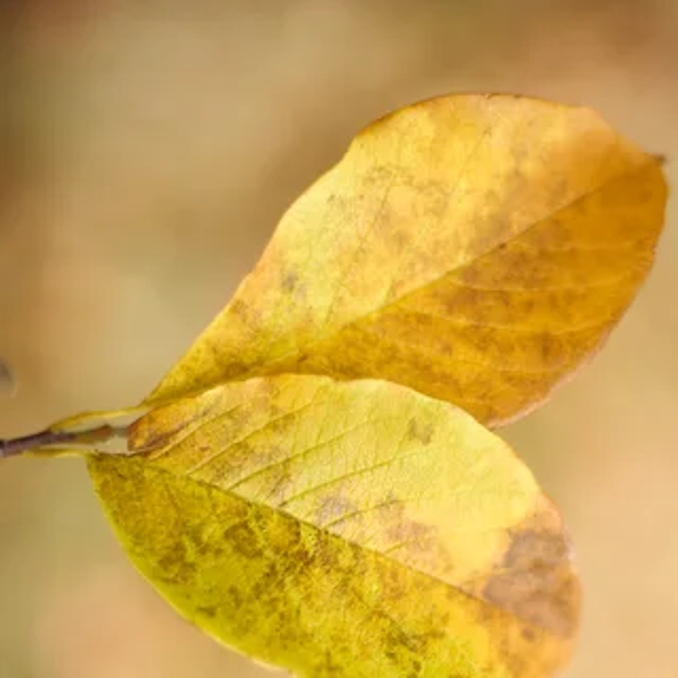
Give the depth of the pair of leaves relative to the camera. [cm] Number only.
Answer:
17.2
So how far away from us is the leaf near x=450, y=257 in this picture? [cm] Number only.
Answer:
18.0
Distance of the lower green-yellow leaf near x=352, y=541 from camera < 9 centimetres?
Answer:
No
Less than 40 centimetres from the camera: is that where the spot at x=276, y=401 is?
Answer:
Yes
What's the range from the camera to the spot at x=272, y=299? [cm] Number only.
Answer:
17.9
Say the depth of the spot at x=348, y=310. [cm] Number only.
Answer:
17.9
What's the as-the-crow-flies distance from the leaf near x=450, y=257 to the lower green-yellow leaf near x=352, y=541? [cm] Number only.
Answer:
3.6
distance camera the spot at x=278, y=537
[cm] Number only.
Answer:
17.5
